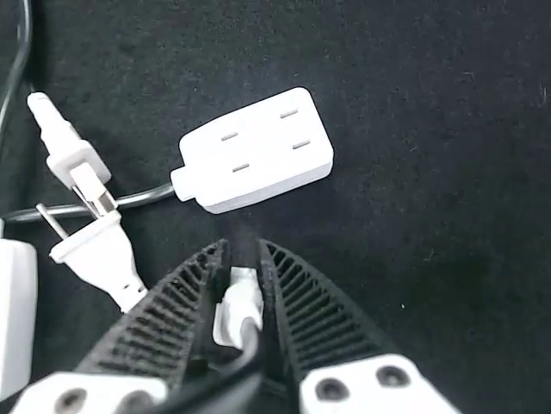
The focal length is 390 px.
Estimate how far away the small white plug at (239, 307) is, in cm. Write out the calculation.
Actual span: about 2.5 cm
Endpoints: (235, 347), (245, 267)
Span in the image = sqrt((245 - 235)^2 + (347 - 267)^2) = 81 px
Depth = focal length * actual span / span in the image = 390 * 2.5 / 81 = 12.0 cm
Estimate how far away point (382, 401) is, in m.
0.077
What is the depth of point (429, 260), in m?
0.153
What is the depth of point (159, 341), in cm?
9.2
